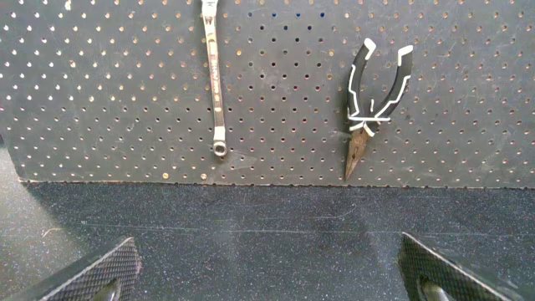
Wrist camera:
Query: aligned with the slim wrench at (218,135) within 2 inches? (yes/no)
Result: No.
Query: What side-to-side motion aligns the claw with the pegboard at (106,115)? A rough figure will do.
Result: Left 8 inches.
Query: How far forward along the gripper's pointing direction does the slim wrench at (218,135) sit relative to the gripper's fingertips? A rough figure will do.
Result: Approx. 9 inches.
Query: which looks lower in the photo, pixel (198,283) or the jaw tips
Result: Pixel (198,283).
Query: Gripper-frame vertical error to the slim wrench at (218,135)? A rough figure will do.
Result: Down 2 inches.
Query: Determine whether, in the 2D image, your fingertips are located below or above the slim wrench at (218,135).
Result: Below.
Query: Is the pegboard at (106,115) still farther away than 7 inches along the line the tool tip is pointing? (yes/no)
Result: Yes.
